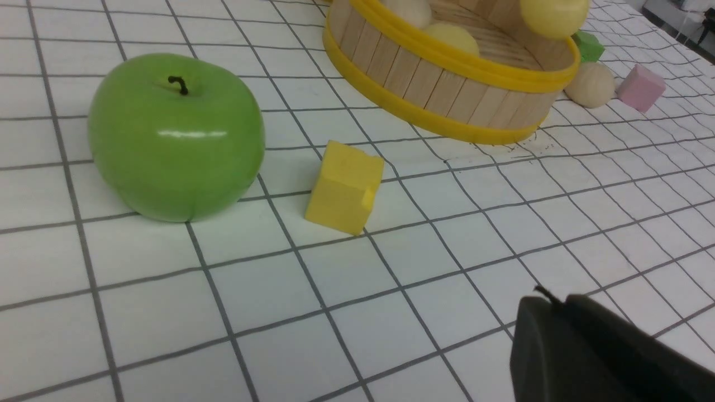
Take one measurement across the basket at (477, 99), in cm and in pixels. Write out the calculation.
Real size ≈ 18.9 cm
Edges: (340, 72), (576, 72)
Size in the image = 576 − 340 = 236 px
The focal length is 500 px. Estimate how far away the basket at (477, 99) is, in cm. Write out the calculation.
Distance from the camera = focal length × real size / size in the image = 500 × 18.9 / 236 = 40.0 cm
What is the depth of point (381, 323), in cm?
25.2
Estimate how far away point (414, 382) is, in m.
0.235
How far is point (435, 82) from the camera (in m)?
0.364
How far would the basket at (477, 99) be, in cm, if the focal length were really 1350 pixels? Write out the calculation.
Distance from the camera = focal length × real size / size in the image = 1350 × 18.9 / 236 = 108.1 cm
